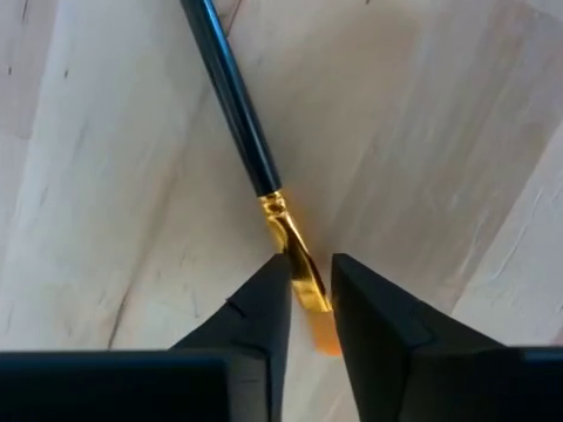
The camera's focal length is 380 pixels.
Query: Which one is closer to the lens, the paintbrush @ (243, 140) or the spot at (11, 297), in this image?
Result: paintbrush @ (243, 140)
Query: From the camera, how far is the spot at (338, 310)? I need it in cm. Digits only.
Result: 10.2
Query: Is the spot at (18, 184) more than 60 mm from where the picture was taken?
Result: yep
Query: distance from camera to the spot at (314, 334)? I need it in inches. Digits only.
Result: 4.6
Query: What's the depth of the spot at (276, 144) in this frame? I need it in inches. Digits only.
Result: 4.1
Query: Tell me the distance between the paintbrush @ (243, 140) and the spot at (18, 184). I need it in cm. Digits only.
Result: 7.0
